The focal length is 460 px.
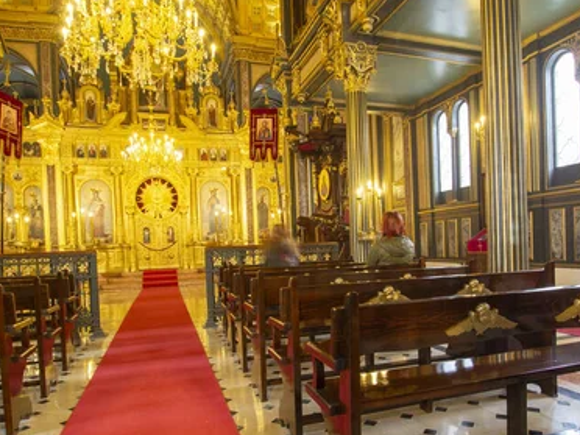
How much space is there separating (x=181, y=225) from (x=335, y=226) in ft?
32.7

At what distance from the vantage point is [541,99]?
10014 mm

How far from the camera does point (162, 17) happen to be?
29.2 ft

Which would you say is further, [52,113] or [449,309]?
[52,113]

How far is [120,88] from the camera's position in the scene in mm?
21518

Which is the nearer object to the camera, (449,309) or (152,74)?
(449,309)

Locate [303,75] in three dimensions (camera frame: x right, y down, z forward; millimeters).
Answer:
(387, -3756, 12790)

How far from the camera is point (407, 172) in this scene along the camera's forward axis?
15678mm

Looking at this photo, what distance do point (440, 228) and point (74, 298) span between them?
10801 millimetres

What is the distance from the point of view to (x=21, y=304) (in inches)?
193

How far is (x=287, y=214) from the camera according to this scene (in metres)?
16.6

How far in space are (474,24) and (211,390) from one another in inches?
340

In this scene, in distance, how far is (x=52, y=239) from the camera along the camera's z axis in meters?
20.1

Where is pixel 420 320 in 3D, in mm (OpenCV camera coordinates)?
(725, 574, 2504)

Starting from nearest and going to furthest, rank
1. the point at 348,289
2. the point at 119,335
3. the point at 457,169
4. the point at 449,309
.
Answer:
the point at 449,309, the point at 348,289, the point at 119,335, the point at 457,169

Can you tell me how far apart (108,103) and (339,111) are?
12.3 metres

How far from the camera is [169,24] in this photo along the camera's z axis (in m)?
9.01

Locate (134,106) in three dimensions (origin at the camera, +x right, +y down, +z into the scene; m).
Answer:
(-6.82, -4.83, 21.50)

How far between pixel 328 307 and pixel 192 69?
7.00 m

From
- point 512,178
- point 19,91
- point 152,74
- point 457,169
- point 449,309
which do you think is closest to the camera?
point 449,309

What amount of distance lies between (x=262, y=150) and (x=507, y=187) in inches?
330

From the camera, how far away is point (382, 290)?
3.59 m

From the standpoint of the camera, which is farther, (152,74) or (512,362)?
(152,74)
